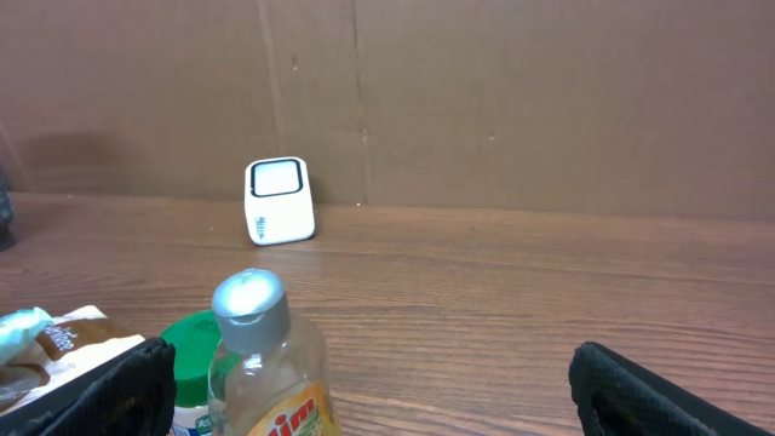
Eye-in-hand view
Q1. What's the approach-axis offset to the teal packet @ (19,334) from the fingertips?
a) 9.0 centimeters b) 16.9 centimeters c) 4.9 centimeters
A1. b

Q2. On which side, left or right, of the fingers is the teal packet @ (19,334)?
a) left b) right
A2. a

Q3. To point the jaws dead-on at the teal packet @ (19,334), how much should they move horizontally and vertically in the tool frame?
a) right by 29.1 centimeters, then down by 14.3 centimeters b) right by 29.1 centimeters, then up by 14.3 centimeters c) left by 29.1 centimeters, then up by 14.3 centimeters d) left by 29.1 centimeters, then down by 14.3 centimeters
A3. d

